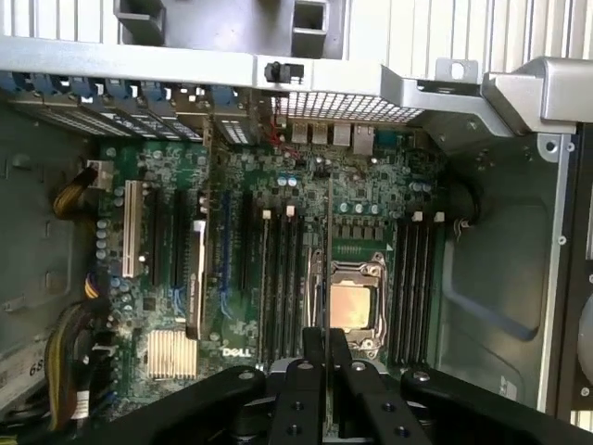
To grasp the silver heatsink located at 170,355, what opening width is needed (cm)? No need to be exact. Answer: 4 cm
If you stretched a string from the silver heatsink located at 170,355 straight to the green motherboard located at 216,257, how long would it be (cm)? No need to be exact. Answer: 11 cm
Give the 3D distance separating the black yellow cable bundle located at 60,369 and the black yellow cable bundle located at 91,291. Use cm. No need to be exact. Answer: 6 cm
